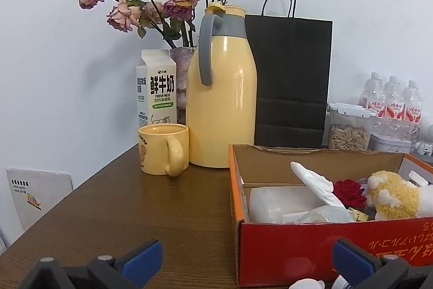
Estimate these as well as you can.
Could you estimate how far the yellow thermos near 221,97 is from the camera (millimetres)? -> about 459 millimetres
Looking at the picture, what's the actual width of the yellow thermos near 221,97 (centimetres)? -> about 13.2 centimetres
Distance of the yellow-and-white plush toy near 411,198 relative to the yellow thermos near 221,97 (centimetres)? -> about 34.5 centimetres
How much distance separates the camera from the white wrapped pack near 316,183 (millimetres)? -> about 289 millimetres
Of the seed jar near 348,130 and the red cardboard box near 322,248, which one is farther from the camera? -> the seed jar
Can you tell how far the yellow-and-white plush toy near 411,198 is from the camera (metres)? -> about 0.265 metres
